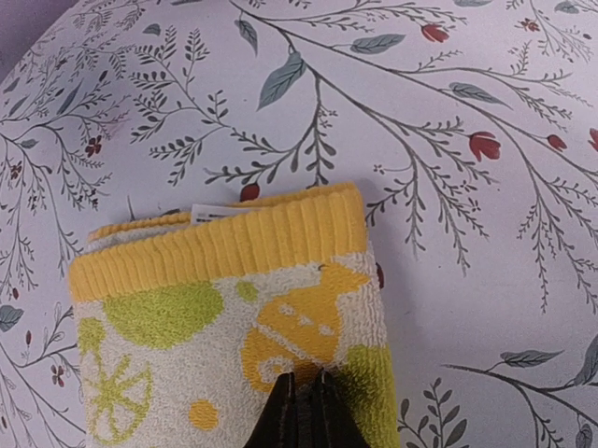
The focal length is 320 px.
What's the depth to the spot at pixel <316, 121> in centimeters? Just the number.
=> 13.3
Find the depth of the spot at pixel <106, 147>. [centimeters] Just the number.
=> 15.2
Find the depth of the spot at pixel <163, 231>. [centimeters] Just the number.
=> 11.3
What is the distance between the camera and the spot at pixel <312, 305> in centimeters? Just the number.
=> 9.4
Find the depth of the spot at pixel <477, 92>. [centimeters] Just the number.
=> 12.6
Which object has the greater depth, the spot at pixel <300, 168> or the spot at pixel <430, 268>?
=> spot at pixel <300, 168>
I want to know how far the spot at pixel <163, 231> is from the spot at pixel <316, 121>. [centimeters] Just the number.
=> 7.8
